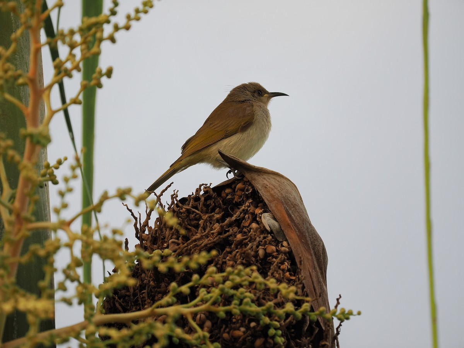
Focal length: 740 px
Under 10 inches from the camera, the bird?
Nope.
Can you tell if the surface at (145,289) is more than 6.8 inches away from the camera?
Yep.
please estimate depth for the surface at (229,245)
15.0 inches from the camera.
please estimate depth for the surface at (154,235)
The camera is 15.0 inches from the surface at (154,235).
